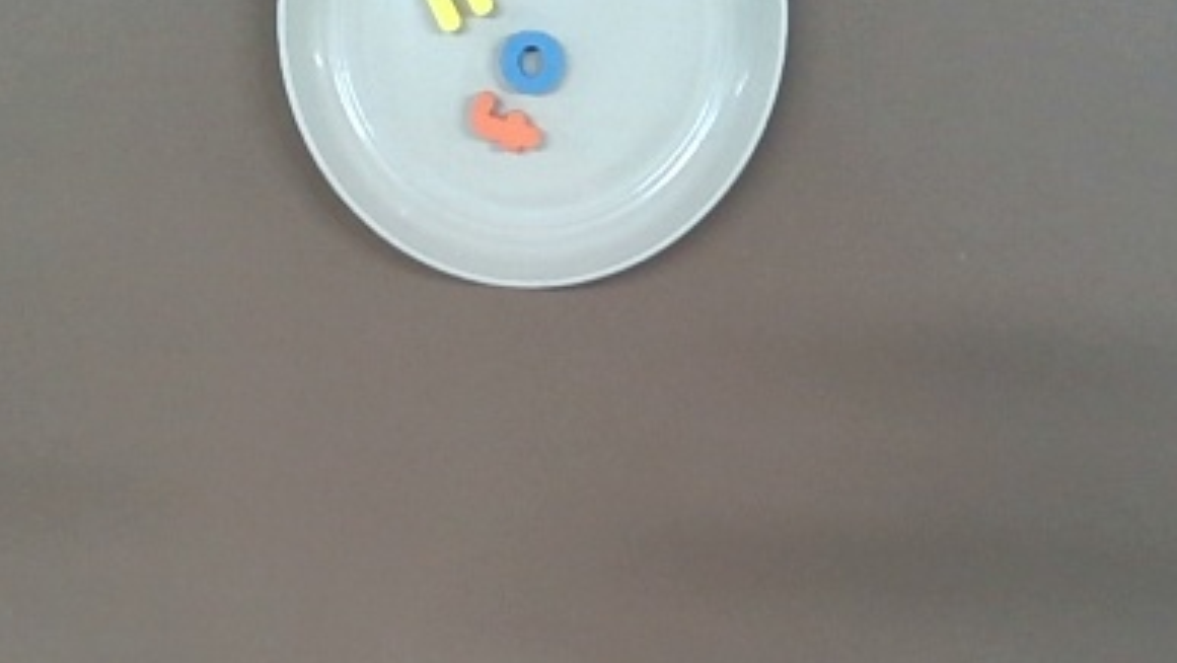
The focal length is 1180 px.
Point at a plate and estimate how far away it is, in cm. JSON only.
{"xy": [542, 141], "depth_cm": 49.0}
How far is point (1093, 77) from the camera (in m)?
0.48
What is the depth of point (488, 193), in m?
0.50
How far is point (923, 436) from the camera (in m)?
0.54
